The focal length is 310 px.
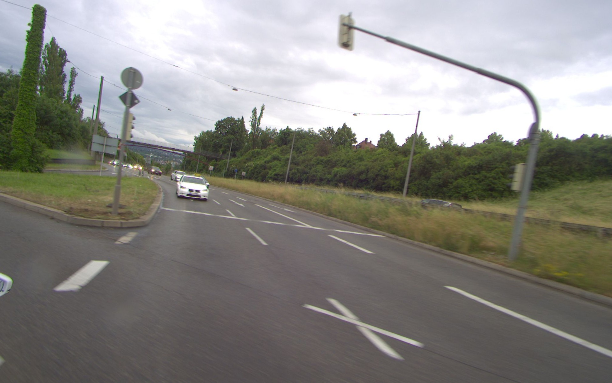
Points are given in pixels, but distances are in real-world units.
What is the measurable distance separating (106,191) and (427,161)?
33.3 metres

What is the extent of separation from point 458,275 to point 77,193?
51.9ft

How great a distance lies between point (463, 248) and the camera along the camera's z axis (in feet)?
36.1

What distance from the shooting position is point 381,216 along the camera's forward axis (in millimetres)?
16317

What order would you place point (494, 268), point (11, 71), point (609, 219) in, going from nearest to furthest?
1. point (494, 268)
2. point (609, 219)
3. point (11, 71)

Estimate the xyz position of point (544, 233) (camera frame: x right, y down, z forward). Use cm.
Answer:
(810, 110, 1074)

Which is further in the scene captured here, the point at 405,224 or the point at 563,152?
the point at 563,152

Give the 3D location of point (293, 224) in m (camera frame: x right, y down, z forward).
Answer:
(-0.66, 1.10, 14.47)

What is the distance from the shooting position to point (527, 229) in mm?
11040

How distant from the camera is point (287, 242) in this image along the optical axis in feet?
32.2

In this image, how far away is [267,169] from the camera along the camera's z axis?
242ft

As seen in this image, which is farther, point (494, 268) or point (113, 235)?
point (494, 268)

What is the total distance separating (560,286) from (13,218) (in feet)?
45.8

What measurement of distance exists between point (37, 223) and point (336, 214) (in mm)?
14914

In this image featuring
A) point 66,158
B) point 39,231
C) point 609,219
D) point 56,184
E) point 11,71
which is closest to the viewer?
point 39,231

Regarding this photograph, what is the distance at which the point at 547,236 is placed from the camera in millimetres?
10259

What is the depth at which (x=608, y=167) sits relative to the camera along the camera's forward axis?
2910 centimetres

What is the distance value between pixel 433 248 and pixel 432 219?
10.3ft

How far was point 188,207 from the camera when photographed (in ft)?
50.6

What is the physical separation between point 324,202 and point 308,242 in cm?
1288

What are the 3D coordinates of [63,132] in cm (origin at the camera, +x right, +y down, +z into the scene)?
(-3402, -909, 4390)

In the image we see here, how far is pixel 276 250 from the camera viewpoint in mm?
8394

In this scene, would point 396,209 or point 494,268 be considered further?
point 396,209
